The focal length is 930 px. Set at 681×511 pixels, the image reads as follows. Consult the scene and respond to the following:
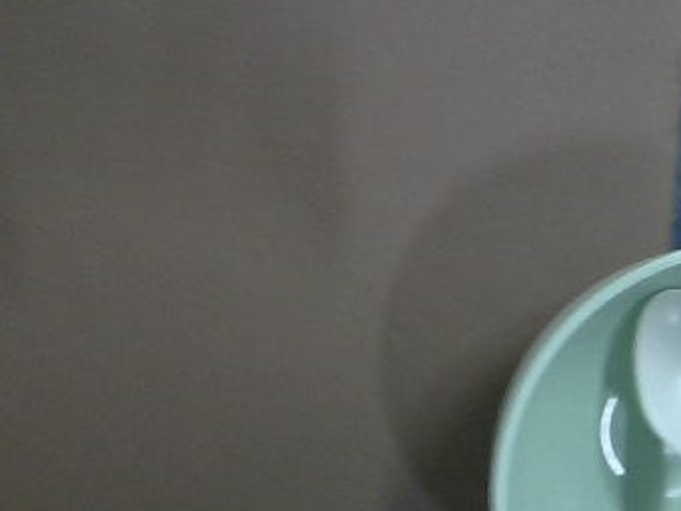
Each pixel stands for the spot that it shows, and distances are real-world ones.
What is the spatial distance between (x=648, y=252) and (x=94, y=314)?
17.0cm

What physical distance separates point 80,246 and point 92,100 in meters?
0.04

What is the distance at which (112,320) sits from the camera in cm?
28.5

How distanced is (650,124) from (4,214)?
19.4 cm

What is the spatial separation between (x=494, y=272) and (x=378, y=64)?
7.2 cm

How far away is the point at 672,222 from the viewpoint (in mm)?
283

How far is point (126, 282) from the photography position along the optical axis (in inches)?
11.17

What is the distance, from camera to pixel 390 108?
27.7 centimetres

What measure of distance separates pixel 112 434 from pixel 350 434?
72mm

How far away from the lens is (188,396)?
0.29 metres

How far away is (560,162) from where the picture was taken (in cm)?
28.0

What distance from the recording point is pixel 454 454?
292 mm

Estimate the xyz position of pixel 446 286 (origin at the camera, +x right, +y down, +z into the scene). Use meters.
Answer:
(0.033, 0.010, 0.285)

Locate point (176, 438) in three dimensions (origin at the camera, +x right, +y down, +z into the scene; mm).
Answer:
(-50, 56, 290)

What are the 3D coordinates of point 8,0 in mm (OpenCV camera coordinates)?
(-93, -72, 272)

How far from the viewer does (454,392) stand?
29.0 cm

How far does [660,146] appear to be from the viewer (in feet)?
0.92

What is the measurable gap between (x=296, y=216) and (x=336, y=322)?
0.04 m
